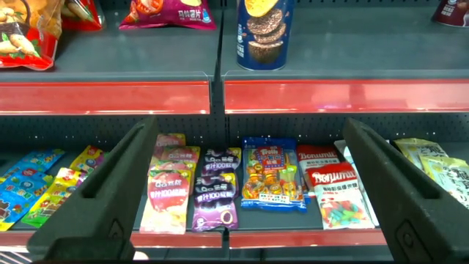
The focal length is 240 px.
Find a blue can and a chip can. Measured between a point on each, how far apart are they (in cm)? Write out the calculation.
Blue can: at (264, 15), depth ≈ 25.0 cm
Chip can: at (451, 13), depth ≈ 41.4 cm
Offset across the image ≈ 35.5 cm
Depth offset = 41.4 − 25.0 = 16.4 cm
Straight-line distance = √(offset across the image² + depth offset²) = √(35.5² + 16.4²) = 39.1 cm
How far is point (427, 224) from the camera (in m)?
0.072
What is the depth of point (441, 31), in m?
0.389
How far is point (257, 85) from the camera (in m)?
0.277
